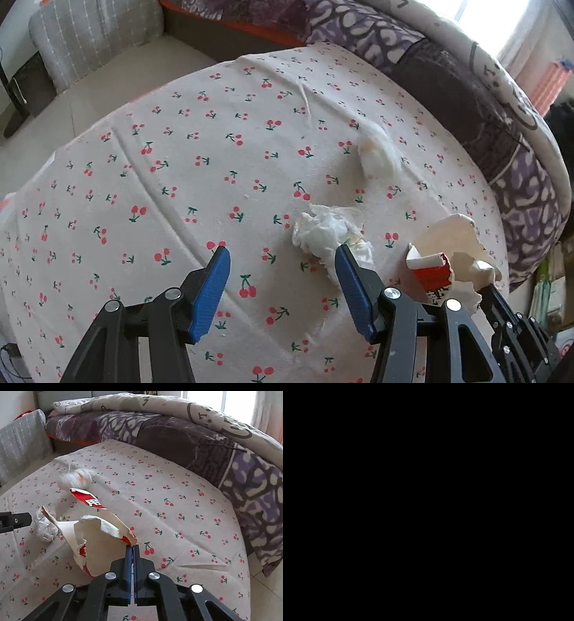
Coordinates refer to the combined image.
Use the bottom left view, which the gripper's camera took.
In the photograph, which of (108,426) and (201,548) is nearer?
(201,548)

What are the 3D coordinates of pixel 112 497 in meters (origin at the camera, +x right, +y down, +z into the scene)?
(-0.048, -0.015, 0.223)

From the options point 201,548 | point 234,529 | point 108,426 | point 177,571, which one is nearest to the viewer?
point 177,571

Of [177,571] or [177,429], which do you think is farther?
[177,429]

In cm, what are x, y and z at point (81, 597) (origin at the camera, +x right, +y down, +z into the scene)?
(-3.3, 5.0, 5.7)

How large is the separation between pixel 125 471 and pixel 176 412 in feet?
0.938

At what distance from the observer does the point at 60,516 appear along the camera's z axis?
20.3cm

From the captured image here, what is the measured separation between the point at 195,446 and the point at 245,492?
16.0cm

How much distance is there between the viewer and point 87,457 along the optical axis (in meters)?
0.332

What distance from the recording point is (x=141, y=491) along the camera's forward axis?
0.237 metres

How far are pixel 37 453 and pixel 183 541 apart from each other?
141.8 cm

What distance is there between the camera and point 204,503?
8.99 inches

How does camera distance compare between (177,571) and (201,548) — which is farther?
(201,548)

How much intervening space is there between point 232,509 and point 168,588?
25.0 centimetres

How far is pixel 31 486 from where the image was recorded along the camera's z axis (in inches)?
10.57

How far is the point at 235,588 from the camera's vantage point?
12.4cm

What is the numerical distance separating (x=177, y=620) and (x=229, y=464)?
0.318 metres

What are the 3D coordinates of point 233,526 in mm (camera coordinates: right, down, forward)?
(167, 33, 203)

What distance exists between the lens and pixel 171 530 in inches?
7.33

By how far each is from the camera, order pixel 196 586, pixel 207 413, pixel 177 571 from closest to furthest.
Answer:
pixel 196 586 < pixel 177 571 < pixel 207 413

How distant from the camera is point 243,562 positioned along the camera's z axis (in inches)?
6.08

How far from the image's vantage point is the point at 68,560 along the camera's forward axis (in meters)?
0.153

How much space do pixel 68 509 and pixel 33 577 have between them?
0.130m
